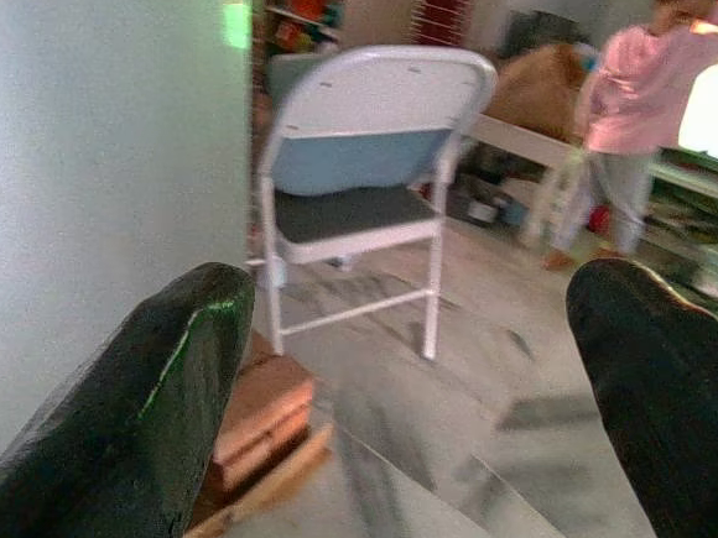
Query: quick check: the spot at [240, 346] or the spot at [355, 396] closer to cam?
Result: spot at [240, 346]
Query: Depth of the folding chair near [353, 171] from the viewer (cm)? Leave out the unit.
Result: 100.5
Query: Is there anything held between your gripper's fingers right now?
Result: No, the two dark fingers are apart with nothing held between them.
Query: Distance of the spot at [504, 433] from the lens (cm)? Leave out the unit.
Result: 109.6
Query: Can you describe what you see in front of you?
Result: A white-framed chair with a dark seat stands near the middle of a cluttered room, beside a large pale surface on the left. In the background, someone in a pink top and light grey trousers stands near a table or bench with various items around it. Some reddish-brown, block-like objects are on the floor at the lower left, and the view is somewhat blurry.
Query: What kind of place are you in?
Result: You are indoors, in a cluttered room with a pale grey floor marked by darker patches.
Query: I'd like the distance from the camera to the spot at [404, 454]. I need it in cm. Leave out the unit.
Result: 101.7
